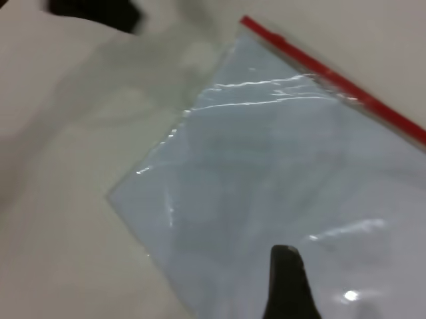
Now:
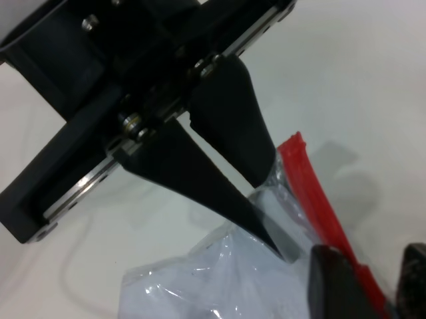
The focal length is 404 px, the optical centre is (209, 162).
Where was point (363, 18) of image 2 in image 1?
out of view
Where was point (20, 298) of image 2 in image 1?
[75, 197]
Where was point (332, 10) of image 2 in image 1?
out of view
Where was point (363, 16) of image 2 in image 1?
out of view
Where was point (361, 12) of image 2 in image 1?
out of view
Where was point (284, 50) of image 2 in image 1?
out of view
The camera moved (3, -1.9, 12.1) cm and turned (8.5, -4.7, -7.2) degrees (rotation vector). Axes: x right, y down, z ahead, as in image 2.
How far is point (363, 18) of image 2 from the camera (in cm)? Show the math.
In image 1: out of view, so can't triangulate
Estimated depth ≈ 34.2 cm
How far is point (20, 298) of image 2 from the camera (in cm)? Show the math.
In image 1: (75, 197)
Lens distortion: small
With the camera's turn undone = (75, 197) rotated by (-8.5, 4.7, 7.2) degrees = (101, 242)
Parallax in x = 101 - 20 = 81 px
Pixels from centre = 101 - 209 = -108 px
Depth = (focal length * move right - pixels from centre * move ahead) / parallax = (404 * 3 - (-108) * 12.1) / 81 = (1212 - (-1306.8)) / 81 = 2518.8 / 81 = 31.1 cm
